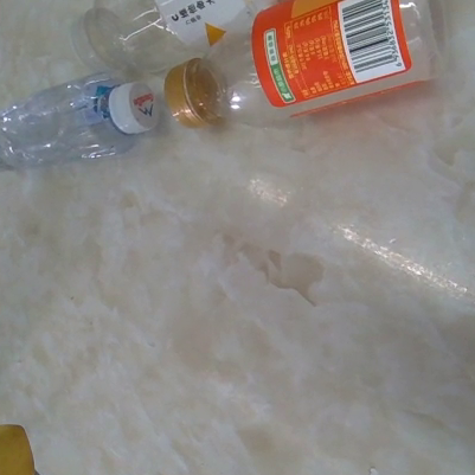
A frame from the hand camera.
Aligning the TCP with the white label at <366, 13> requires a shift to the right.
The left/right displacement of the orange label at <332, 39> relative to the tool tip is 1.4 in to the right.
To aim directly at the white label at <366, 13>, the end effector must shift, in its own camera frame, up.
Pointing the TCP at the orange label at <332, 39> means moving it in the image up.
